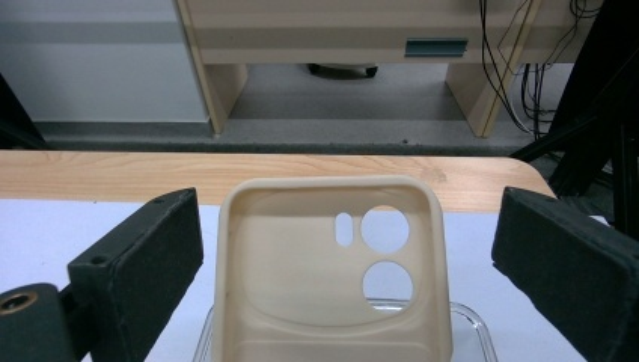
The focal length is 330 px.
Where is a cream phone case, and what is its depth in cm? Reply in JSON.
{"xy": [332, 294], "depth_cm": 12.1}
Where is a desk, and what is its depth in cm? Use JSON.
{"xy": [339, 38], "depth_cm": 117.9}
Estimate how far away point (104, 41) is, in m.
1.211
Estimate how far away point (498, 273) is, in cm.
21.1
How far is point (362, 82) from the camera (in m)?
1.830
